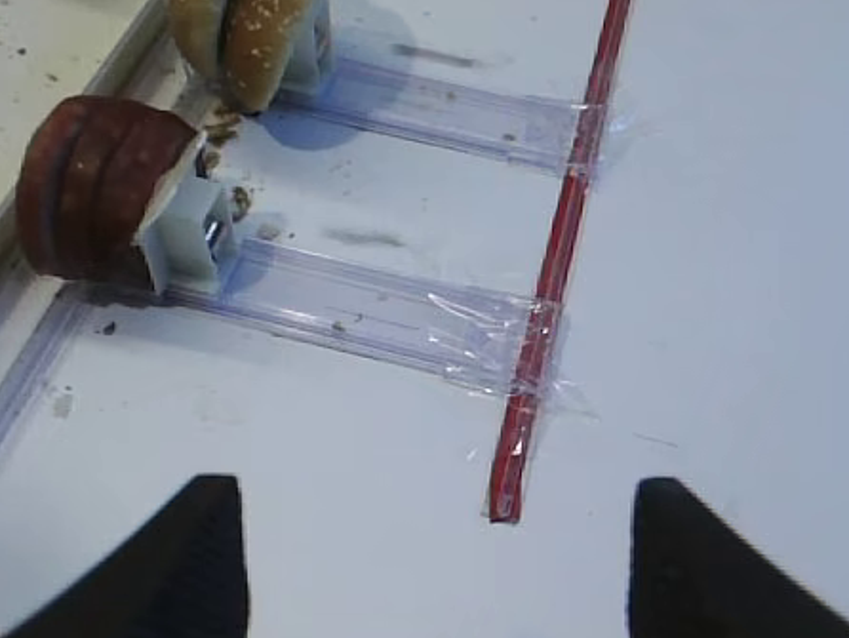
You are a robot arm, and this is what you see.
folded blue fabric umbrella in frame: 0
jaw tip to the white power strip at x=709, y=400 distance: No white power strip in view
